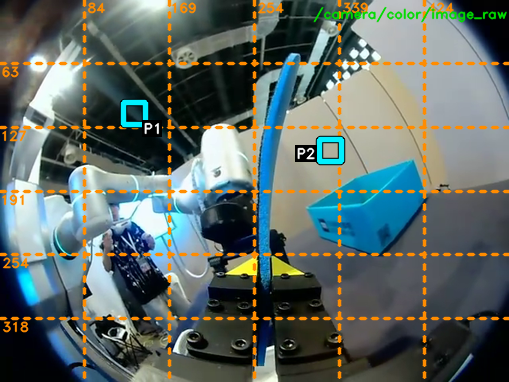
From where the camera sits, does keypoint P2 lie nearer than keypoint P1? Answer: Yep.
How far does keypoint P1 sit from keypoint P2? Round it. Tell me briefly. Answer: Approximately 4.7 meters.
